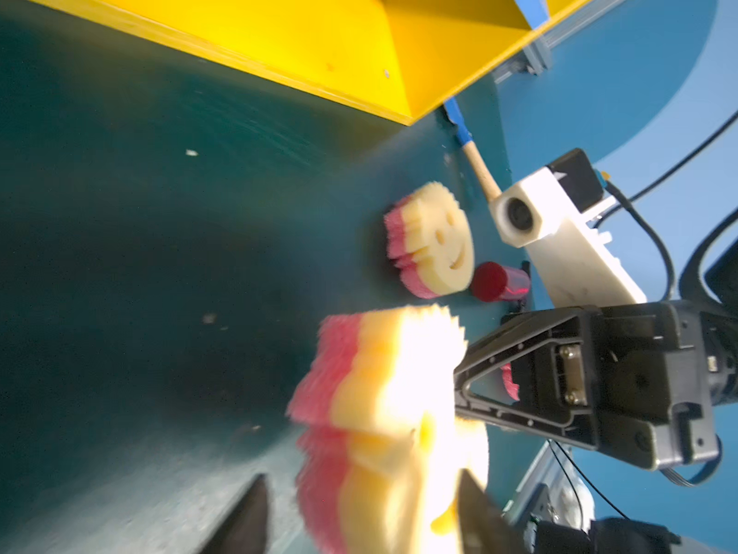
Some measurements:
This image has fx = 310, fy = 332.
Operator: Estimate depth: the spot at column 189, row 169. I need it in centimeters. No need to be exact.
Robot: I'd say 17 cm.
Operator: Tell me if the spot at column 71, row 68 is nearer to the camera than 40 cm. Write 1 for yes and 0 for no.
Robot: 1
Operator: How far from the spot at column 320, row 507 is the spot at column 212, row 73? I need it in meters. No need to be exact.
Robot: Somewhere around 0.22 m.
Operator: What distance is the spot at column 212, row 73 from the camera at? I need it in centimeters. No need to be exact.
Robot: Approximately 20 cm.
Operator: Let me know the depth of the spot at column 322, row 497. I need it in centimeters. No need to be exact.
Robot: It's 9 cm away.
